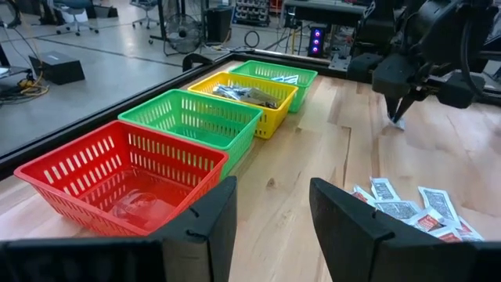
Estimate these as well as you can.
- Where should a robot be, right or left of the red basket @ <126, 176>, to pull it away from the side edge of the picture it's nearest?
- right
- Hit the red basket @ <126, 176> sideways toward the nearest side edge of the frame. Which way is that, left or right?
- left
